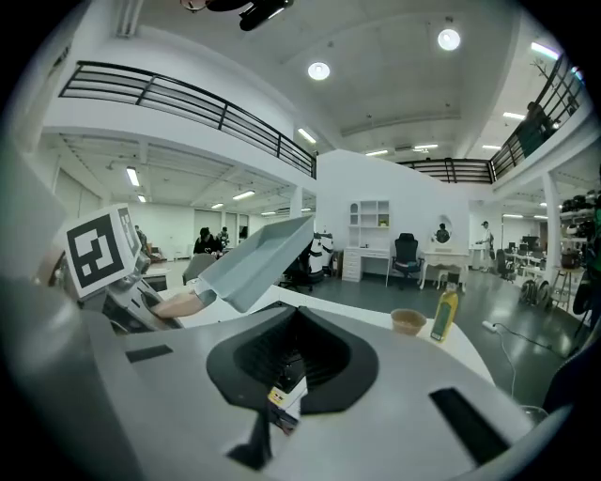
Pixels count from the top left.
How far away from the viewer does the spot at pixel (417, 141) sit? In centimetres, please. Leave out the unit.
469.3
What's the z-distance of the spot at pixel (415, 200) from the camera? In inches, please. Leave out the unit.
102.3
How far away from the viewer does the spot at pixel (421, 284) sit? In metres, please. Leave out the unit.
2.410
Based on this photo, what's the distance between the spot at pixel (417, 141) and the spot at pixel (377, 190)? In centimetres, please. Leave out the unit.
520.0
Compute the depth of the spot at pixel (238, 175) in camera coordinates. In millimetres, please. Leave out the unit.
3352
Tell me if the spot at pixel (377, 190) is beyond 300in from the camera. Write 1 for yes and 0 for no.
0
